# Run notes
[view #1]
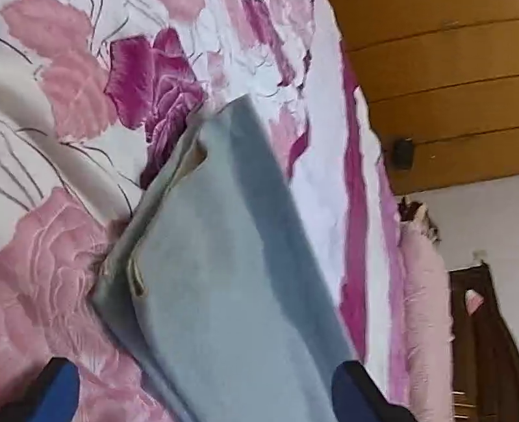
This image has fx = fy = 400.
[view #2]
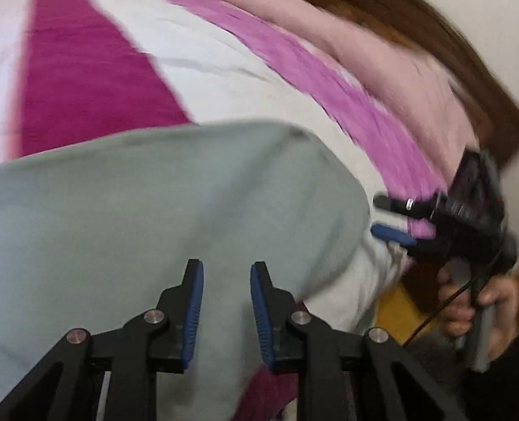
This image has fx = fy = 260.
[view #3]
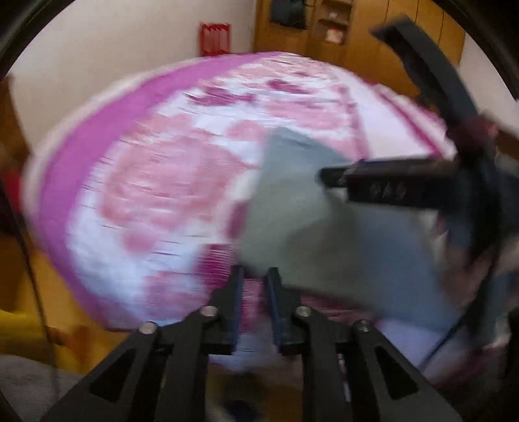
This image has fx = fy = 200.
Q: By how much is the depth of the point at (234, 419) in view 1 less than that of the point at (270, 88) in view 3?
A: 0.15 m
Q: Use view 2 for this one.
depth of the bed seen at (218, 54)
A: roughly 0.41 m
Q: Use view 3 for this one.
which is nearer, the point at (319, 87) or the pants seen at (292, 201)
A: the pants seen at (292, 201)
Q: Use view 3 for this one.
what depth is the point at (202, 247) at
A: roughly 0.13 m
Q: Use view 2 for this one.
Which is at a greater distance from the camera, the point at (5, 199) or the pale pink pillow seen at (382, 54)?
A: the pale pink pillow seen at (382, 54)
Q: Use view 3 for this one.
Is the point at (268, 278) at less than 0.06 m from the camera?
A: no
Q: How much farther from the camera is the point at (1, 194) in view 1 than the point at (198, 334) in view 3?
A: 0.03 m
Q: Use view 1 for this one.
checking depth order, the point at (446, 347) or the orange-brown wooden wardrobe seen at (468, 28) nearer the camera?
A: the point at (446, 347)
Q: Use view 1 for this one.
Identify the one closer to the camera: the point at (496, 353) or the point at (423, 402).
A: the point at (423, 402)
